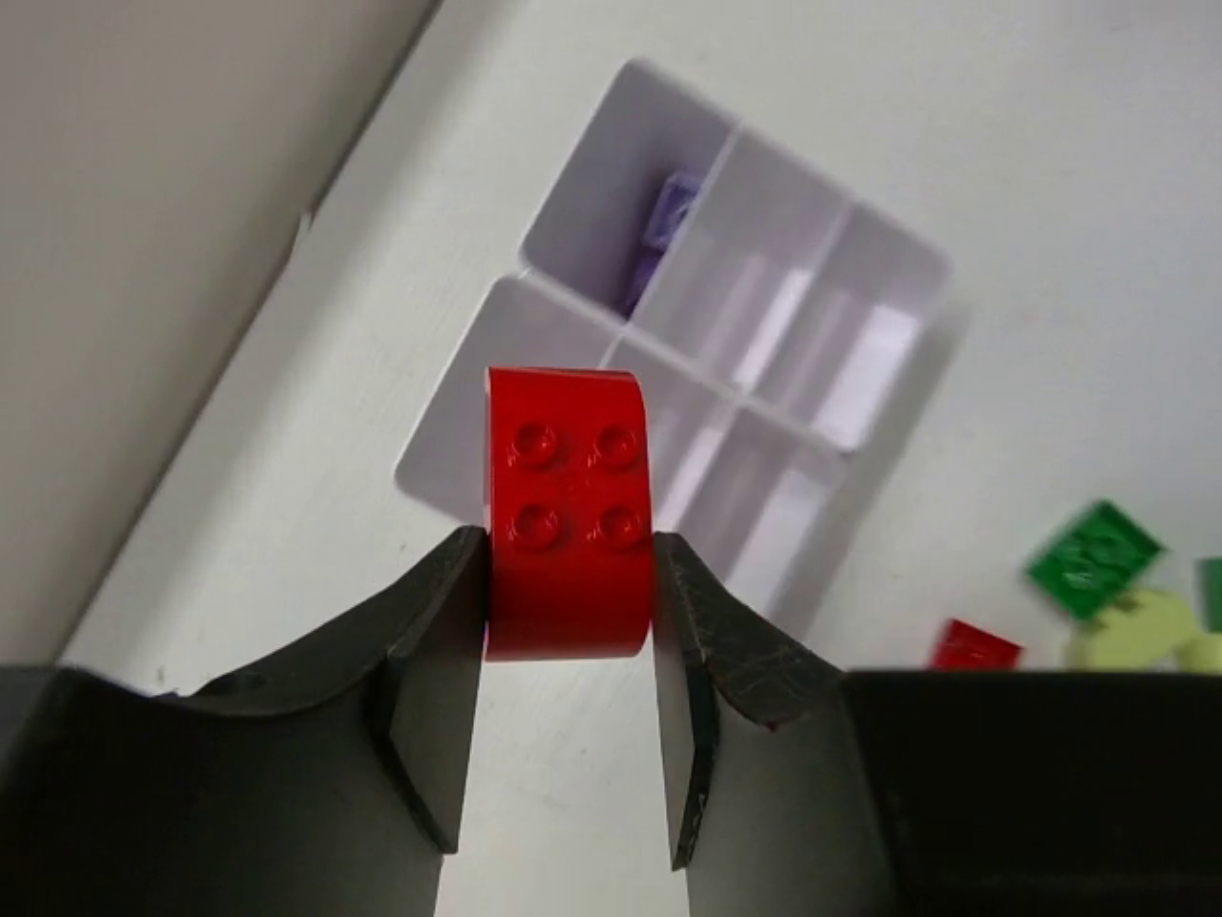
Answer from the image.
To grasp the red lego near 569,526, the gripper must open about 31 mm.
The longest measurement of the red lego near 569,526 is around 56 mm.
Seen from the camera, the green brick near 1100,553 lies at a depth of 321 mm.
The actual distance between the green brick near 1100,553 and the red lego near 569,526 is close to 288 mm.
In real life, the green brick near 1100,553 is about 46 mm long.
